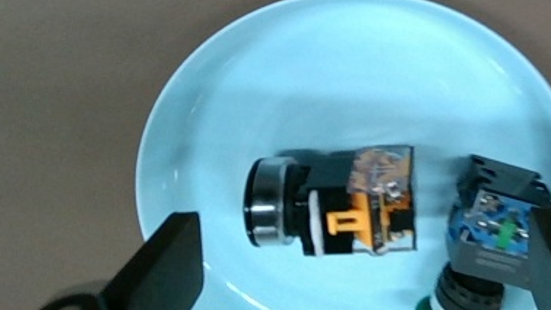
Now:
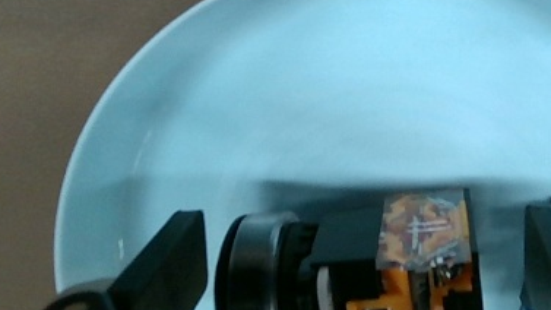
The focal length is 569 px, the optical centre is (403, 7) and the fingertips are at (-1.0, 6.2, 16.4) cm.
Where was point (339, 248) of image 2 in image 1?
[324, 179]
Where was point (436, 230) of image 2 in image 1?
[388, 171]
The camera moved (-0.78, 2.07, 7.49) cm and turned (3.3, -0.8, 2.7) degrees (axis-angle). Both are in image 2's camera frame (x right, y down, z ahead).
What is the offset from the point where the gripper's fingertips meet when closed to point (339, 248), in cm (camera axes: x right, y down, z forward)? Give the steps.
Match in image 1: (324, 179)
Lens distortion: small
Without the rotation = (324, 179) rotated by (-3.3, 0.8, -2.7) degrees = (340, 219)
Disparity in y = 219 − 248 = -29 px
Pixels from centre = 219 − 7 = 212 px
Depth = (focal length × move down − pixels from centre × move ahead) ÷ disparity = (569 × 2.07 − 212 × 7.49) ÷ (-29) = (1177.83 − 1587.88) ÷ (-29) = -410.05 ÷ (-29) = 14.1 cm
Right of the camera = (x − centre x) × depth ÷ focal length = (339 − 403) × 14.1 ÷ 569 = -1.6 cm
Down from the camera = (y − centre y) × depth ÷ focal length = (248 − 7) × 14.1 ÷ 569 = 6.0 cm
From the fingertips = (right, down, depth) − fingertips = (-1.6, 6.0, 14.1) − (-1.0, 6.2, 16.4) = (-0.6, -0.2, -2.3) cm
Is that point where the fingertips would close? yes
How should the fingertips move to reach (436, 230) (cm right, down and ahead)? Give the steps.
Match in image 1: (388, 171)
Lens distortion: small
Without the rotation = (388, 171) rotated by (-3.3, 0.8, -2.7) degrees = (404, 207)
Disparity in x = 404 − 436 = -32 px
Pixels from centre = 404 − 403 = 1 px
Depth = (focal length × move right − pixels from centre × move ahead) ÷ disparity = (569 × (-0.78) − 1 × 7.49) ÷ (-32) = (-443.82 − 7.49) ÷ (-32) = -451.31 ÷ (-32) = 14.1 cm
Right of the camera = (x − centre x) × depth ÷ focal length = (436 − 403) × 14.1 ÷ 569 = 0.8 cm
Down from the camera = (y − centre y) × depth ÷ focal length = (230 − 7) × 14.1 ÷ 569 = 5.5 cm
From the fingertips = (right, down, depth) − fingertips = (0.8, 5.5, 14.1) − (-1.0, 6.2, 16.4) = (1.8, -0.7, -2.3) cm
Is that point where the fingertips would close? yes
